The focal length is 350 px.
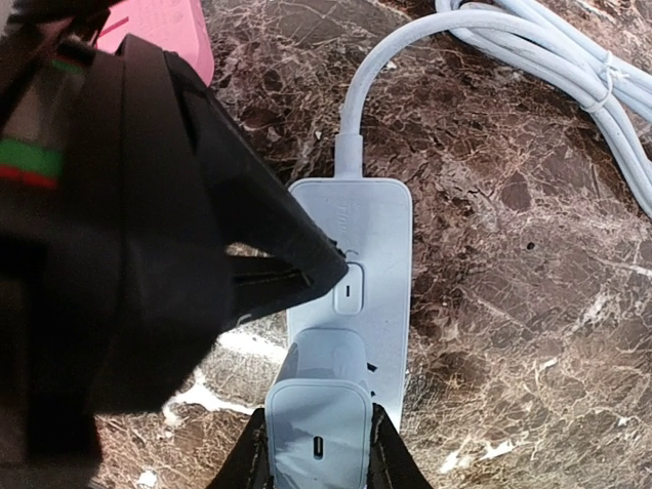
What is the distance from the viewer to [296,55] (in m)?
0.14

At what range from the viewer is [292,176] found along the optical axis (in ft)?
0.47

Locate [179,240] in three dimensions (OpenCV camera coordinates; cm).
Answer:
(-1.1, 0.0, 2.5)

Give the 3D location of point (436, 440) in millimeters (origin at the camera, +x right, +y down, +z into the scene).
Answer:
(57, 100, 154)

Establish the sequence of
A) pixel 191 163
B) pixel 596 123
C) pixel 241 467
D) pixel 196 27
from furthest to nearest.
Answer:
pixel 596 123 → pixel 196 27 → pixel 241 467 → pixel 191 163

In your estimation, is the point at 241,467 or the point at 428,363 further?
the point at 428,363

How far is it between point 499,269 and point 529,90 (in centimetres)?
8.5

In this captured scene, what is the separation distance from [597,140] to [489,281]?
0.307 feet

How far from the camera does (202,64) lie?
0.10m

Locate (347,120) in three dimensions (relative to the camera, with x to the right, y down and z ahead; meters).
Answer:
(0.008, -0.045, 0.122)

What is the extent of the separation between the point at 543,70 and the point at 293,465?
17.6 cm

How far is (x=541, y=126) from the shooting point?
137 millimetres

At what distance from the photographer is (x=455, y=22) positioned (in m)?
0.11

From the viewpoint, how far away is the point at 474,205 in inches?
5.60

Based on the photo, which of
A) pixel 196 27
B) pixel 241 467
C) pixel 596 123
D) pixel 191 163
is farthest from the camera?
pixel 596 123

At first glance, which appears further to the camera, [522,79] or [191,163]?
[522,79]

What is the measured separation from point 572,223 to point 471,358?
81 millimetres

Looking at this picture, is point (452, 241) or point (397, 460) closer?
point (397, 460)

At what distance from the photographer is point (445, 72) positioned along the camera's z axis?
13.7 centimetres

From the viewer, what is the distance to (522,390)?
0.15 m

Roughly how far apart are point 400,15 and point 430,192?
3.27 inches

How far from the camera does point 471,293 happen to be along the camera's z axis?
146 mm

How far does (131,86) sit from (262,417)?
0.08 metres
